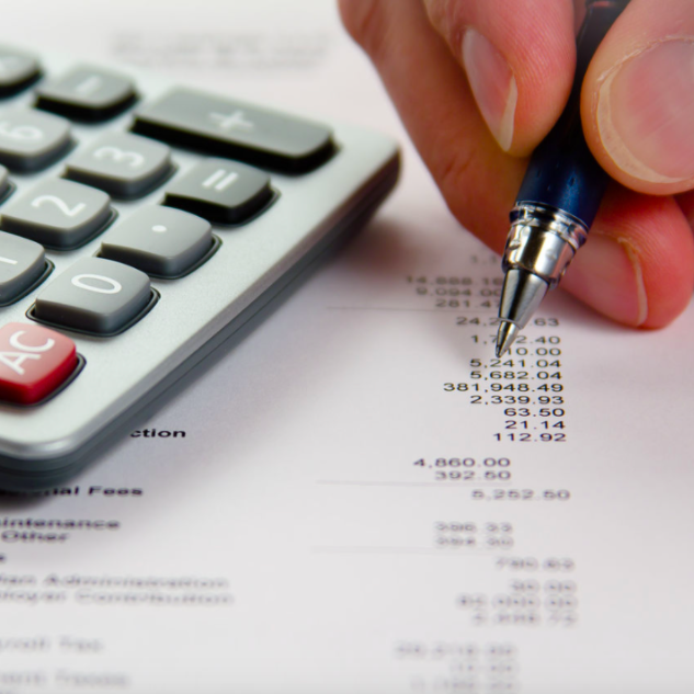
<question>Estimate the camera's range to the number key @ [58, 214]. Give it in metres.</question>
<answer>0.187 m</answer>
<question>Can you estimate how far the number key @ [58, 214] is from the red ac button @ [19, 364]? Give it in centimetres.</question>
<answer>2.8 cm</answer>
